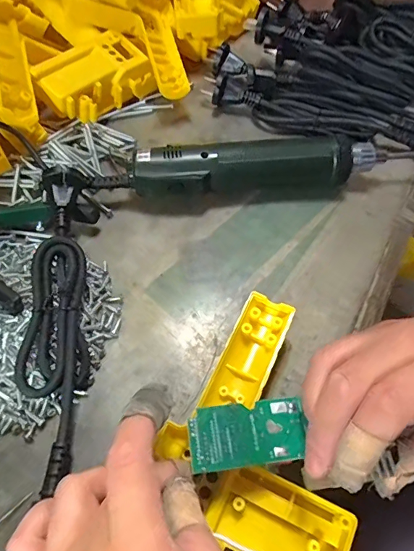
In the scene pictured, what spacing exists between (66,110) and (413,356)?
0.37 metres

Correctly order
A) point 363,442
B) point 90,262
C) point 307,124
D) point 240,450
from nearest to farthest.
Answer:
point 363,442, point 240,450, point 90,262, point 307,124

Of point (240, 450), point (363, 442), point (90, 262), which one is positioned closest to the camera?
point (363, 442)

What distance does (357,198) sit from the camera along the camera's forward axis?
15.14 inches

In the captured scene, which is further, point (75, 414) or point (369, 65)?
point (369, 65)

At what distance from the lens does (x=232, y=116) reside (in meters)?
0.46

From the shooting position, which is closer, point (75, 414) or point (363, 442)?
point (363, 442)

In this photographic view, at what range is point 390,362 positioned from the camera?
20.1cm

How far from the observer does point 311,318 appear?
318mm

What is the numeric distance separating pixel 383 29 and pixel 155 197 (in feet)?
1.16

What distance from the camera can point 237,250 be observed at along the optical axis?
1.141ft

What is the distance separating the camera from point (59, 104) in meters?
0.40

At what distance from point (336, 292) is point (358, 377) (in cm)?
13.9

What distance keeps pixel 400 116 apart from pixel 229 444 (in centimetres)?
36.8

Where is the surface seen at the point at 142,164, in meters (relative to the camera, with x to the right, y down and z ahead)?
(-0.054, -0.093, 0.356)

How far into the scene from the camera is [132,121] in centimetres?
45.0

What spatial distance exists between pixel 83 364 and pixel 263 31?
417 mm

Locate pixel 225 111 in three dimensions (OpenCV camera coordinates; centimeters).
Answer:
(2.0, -17.7, 45.9)

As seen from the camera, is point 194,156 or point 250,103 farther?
point 250,103

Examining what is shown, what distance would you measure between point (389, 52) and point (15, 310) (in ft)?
1.53

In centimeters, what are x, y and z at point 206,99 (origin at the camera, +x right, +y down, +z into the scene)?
(0.0, -19.4, 46.8)

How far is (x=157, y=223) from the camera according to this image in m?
0.37

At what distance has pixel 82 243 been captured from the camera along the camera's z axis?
357 mm
